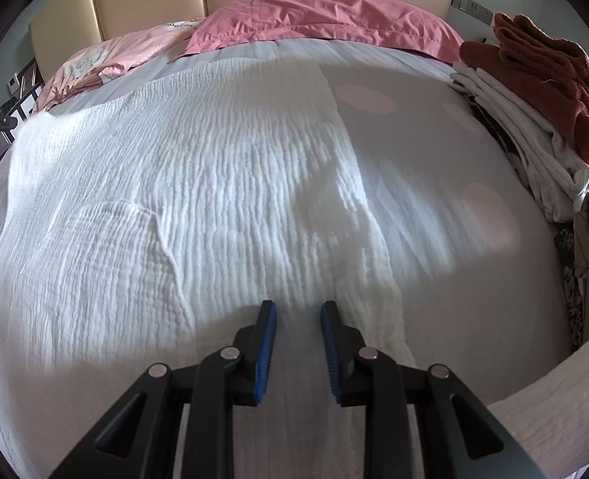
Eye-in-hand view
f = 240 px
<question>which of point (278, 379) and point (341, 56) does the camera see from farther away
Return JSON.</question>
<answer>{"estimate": "point (341, 56)"}</answer>
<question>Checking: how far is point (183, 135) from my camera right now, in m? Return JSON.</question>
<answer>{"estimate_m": 0.200}</answer>
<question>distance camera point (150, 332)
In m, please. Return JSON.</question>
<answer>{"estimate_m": 0.114}</answer>
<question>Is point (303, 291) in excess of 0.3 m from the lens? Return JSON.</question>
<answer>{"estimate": false}</answer>
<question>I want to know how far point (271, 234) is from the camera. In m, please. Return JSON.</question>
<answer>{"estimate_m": 0.145}</answer>
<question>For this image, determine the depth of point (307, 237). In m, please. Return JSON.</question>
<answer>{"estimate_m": 0.145}</answer>
